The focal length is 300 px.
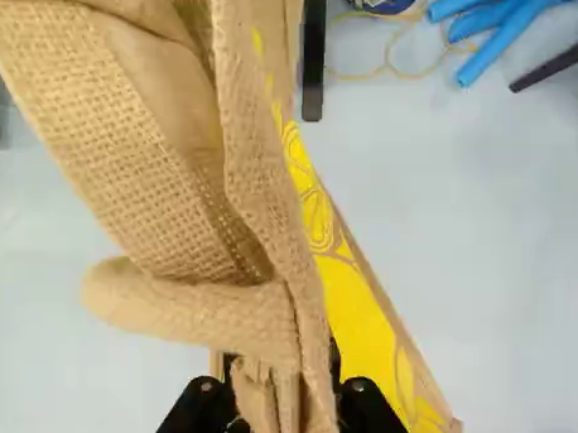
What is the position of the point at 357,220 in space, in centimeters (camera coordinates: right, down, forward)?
(23.6, 1.6, 105.8)

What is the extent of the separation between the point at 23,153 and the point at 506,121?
5.560 ft

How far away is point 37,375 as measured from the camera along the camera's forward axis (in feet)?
3.82

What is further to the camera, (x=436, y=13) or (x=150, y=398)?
(x=150, y=398)

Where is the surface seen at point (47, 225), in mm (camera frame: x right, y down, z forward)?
(-935, 34, 1139)

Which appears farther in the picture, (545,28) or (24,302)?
(24,302)

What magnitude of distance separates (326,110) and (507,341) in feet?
3.36

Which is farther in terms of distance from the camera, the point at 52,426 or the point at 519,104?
the point at 52,426

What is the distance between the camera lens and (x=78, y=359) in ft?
3.76

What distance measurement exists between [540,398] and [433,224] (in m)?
0.76

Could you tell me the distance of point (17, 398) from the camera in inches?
46.29

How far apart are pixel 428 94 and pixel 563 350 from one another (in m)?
1.00

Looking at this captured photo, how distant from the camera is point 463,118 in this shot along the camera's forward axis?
40.39 inches

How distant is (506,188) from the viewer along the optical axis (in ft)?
3.35

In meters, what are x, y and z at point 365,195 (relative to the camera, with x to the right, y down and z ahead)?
(0.258, -0.069, 1.055)

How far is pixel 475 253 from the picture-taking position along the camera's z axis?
103.4 cm

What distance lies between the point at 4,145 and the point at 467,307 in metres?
1.81

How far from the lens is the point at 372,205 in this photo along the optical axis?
1054mm

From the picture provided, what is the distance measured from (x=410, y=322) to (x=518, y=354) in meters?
0.40

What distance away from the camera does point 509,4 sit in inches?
37.55

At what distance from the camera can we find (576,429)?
1.01m
